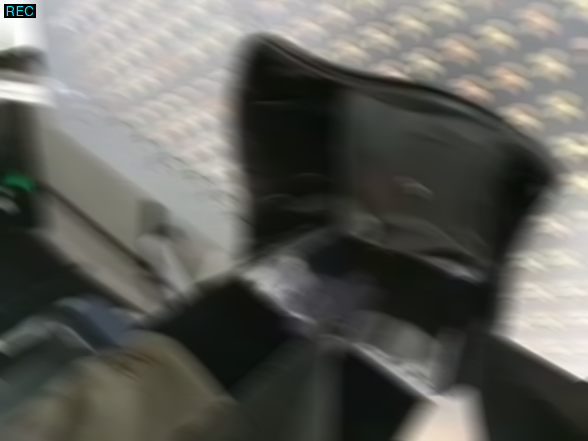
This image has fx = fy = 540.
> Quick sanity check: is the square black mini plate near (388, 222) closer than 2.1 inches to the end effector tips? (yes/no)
No.
